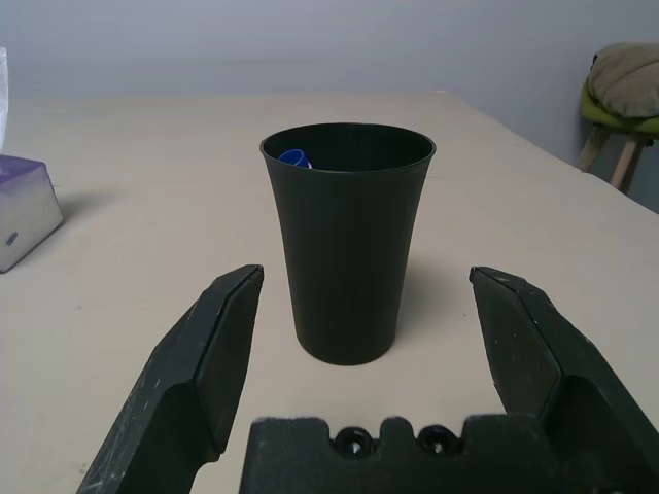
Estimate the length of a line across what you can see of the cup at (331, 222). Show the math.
Actual size ≈ 13.3 cm
Edges: (304, 348), (353, 123)
Size in the image = √((353 - 304)² + (348 - 123)²) = 230 px
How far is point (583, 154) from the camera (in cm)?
151.9
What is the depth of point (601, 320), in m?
0.257
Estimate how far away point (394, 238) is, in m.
0.202
